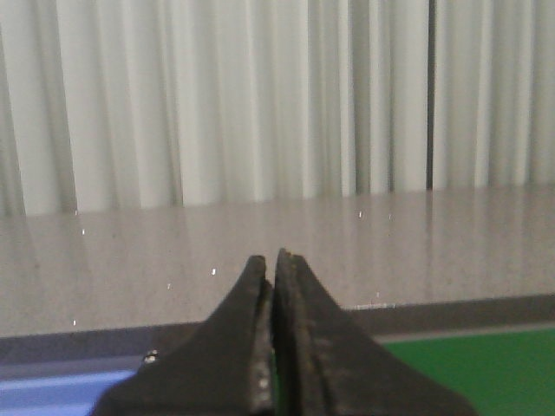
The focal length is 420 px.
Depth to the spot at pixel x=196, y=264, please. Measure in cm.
72.2cm

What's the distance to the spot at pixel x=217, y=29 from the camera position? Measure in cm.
111.7cm

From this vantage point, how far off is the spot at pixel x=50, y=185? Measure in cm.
113.7cm

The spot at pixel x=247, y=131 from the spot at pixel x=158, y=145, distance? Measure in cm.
24.2cm

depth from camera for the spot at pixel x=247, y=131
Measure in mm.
1141mm

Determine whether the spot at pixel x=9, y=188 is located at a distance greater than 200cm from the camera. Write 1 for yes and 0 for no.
0

